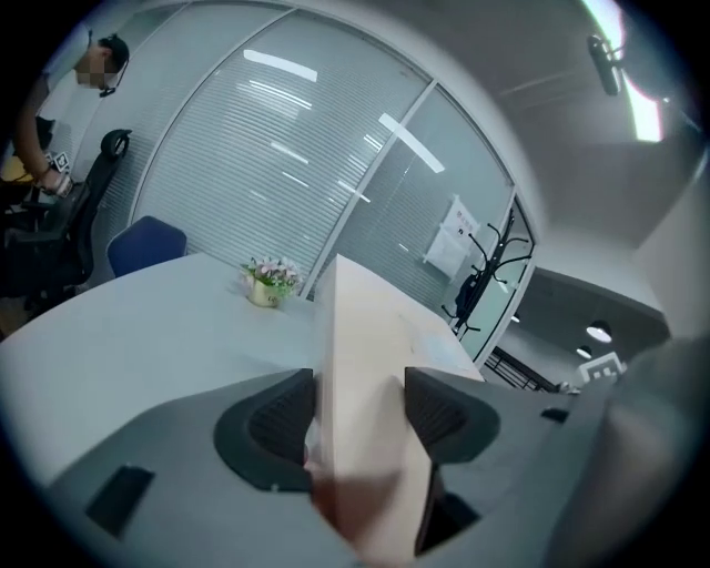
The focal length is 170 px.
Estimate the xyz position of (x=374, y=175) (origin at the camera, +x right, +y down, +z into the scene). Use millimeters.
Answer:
(89, -541, 742)

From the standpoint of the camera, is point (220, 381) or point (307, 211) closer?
point (220, 381)

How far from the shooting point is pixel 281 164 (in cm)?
60.8

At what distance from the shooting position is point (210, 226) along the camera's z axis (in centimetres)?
59.1

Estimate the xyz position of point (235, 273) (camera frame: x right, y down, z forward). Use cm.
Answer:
(-52.2, -4.7, 62.9)

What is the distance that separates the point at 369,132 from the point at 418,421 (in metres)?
1.017

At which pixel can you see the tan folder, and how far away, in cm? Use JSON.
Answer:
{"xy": [353, 322], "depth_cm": 11.3}

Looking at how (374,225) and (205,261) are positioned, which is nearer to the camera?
(205,261)

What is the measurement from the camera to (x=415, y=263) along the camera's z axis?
0.947 m

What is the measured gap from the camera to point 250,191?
0.604m

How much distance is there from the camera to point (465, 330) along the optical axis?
780 millimetres

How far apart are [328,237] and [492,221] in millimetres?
1225

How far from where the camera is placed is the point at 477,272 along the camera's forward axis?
2.781ft

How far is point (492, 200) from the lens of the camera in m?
0.976

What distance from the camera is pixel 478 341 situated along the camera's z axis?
4.856 feet

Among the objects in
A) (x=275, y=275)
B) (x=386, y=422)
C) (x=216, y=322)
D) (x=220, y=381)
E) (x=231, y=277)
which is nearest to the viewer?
(x=386, y=422)

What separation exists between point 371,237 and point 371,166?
35.5 centimetres

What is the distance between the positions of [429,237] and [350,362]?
99.1 centimetres
